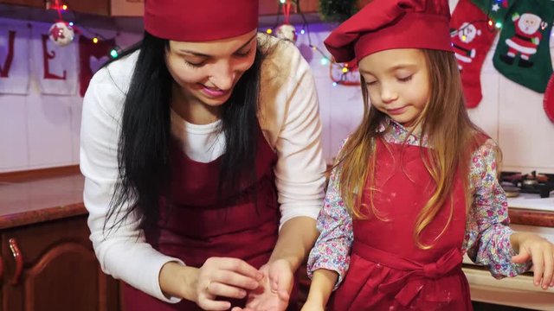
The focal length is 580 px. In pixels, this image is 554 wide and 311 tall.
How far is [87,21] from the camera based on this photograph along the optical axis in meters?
2.27

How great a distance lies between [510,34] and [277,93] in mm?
1184

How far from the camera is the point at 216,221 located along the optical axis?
1112 mm

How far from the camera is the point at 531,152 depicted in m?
1.95

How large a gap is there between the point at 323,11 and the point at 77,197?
3.22 ft

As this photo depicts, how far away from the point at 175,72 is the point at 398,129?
445 millimetres

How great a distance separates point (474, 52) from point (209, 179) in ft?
4.22

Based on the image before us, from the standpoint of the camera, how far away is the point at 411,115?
40.3 inches

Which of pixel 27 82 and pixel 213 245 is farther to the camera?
pixel 27 82

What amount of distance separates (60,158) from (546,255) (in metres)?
1.86

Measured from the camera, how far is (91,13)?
81.3 inches

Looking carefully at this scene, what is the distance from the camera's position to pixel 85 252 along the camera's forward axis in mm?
1754

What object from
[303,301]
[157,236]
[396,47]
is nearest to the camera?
[396,47]

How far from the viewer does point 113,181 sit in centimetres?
106

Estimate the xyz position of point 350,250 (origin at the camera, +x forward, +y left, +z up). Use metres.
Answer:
(1.11, -0.14, -0.18)

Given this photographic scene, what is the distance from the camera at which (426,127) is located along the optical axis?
1066 mm

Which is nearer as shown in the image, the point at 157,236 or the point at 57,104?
the point at 157,236

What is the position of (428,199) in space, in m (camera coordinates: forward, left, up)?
(1.04, -0.27, -0.08)

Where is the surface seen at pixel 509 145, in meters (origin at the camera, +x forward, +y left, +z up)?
(1.98, -0.79, 0.03)

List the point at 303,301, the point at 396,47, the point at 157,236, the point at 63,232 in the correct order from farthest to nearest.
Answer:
1. the point at 303,301
2. the point at 63,232
3. the point at 157,236
4. the point at 396,47

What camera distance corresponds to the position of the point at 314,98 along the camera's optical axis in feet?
3.70

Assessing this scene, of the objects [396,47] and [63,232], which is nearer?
[396,47]

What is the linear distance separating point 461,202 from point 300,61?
1.30 feet
